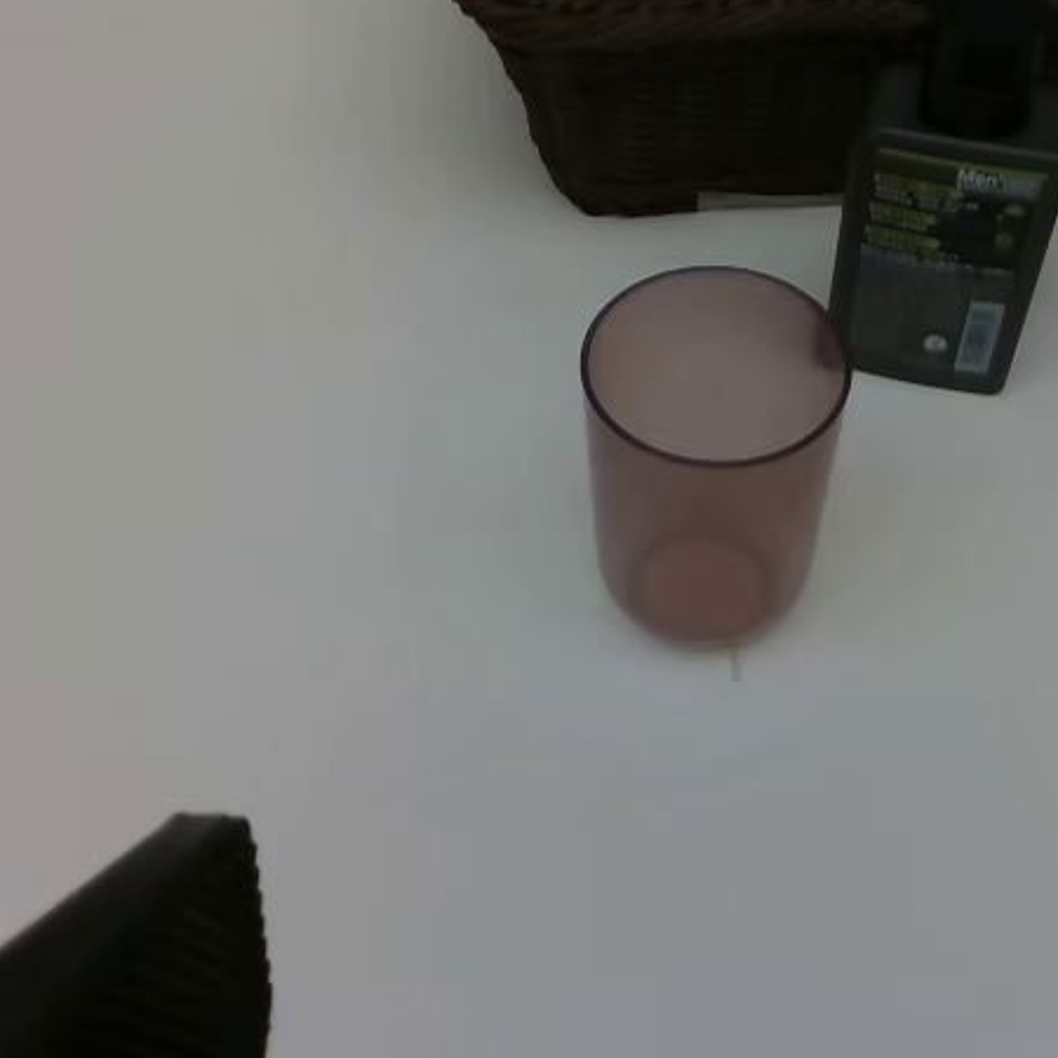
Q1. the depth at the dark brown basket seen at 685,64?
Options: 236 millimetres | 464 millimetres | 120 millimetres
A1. 464 millimetres

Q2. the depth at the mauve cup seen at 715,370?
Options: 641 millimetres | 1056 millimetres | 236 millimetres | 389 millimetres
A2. 389 millimetres

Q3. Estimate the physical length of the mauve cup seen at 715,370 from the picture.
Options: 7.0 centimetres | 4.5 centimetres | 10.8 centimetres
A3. 10.8 centimetres

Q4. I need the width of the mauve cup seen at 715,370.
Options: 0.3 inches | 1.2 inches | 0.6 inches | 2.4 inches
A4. 2.4 inches

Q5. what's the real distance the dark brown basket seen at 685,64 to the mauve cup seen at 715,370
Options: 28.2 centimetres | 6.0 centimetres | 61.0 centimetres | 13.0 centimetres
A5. 13.0 centimetres

